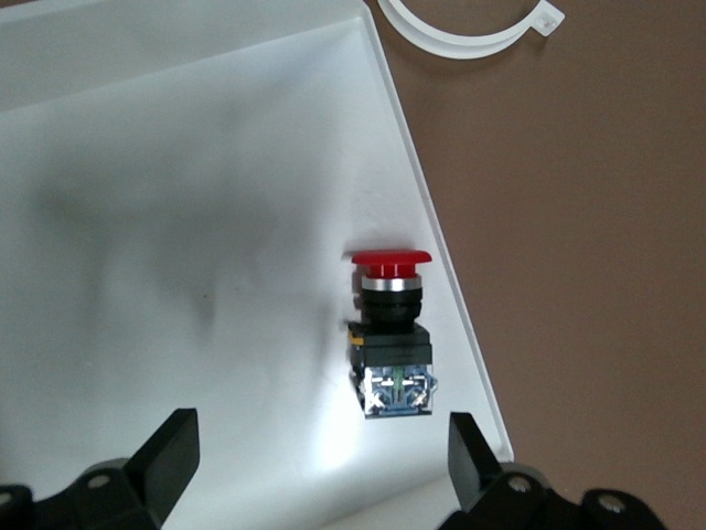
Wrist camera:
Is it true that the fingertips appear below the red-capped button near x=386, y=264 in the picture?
Yes.
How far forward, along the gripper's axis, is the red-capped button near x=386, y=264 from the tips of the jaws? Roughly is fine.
About 3 cm, forward only.
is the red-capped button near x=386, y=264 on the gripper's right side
Yes
